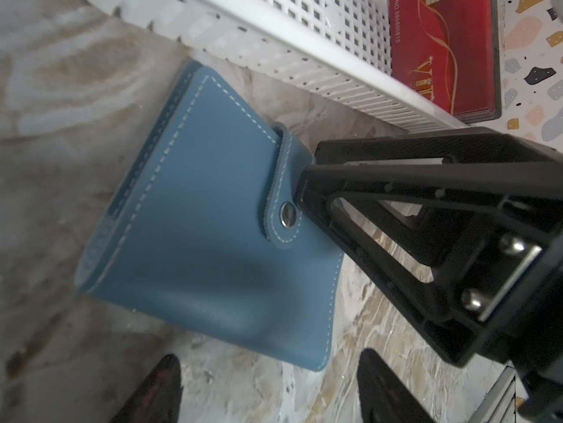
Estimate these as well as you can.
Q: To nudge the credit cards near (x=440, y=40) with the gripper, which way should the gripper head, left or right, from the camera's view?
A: right
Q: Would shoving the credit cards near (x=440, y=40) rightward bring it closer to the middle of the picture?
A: no
